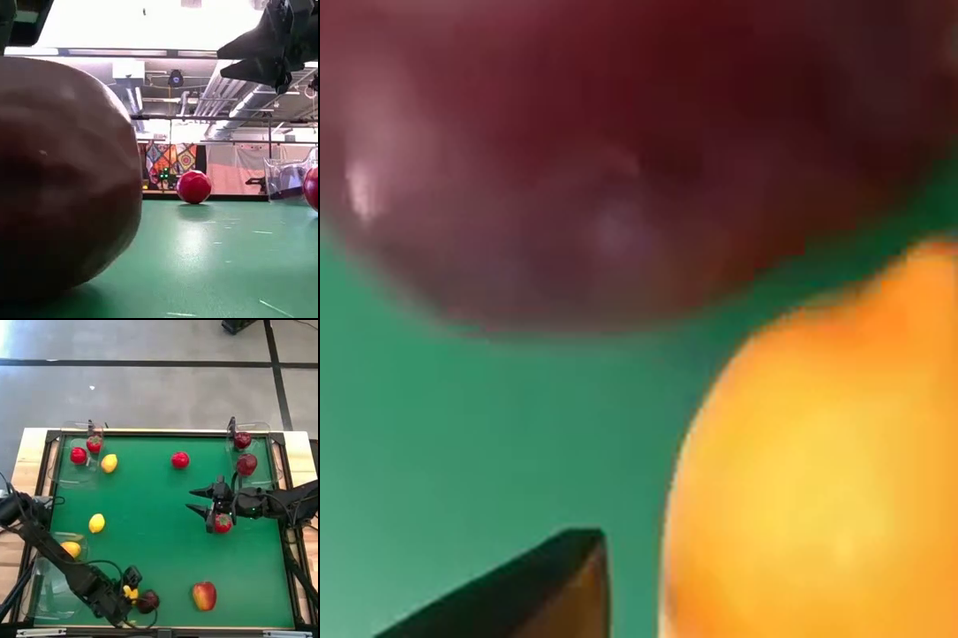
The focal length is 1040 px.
In this image, the depth of the lemon near column 895, row 572 is roughly 8.3 cm.
The Euclidean distance from the lemon near column 895, row 572 to point column 803, row 521 measures 1.0 cm.
Point column 950, row 393 lies at roughly 8.5 cm from the camera.
